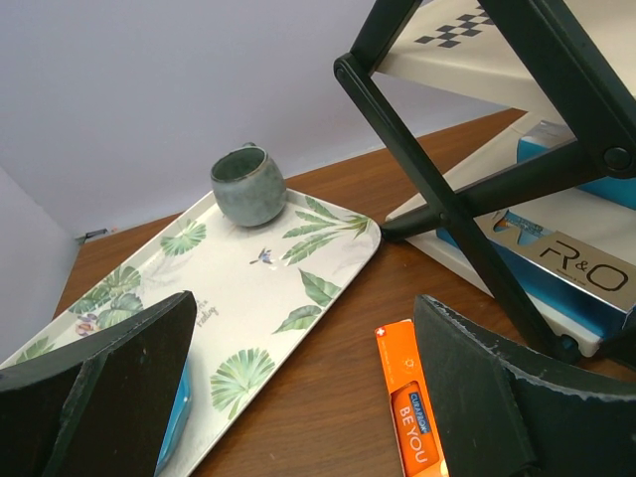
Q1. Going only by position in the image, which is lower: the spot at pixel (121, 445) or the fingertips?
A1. the spot at pixel (121, 445)

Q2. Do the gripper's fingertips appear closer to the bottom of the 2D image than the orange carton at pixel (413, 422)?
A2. no

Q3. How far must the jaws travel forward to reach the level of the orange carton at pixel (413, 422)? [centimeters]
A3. about 1.3 cm

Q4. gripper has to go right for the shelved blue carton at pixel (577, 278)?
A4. yes

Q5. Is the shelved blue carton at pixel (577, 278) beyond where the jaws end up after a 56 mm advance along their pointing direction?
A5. yes

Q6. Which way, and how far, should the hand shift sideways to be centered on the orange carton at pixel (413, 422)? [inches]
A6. 3.1 in to the right

